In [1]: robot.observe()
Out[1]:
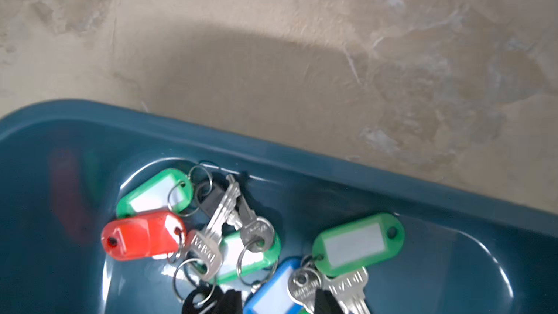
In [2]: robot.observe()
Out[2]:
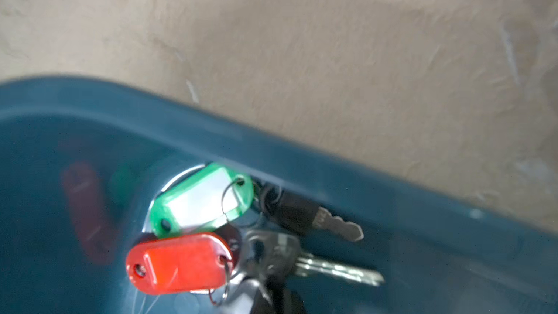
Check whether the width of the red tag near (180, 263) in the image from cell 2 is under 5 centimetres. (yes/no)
Yes

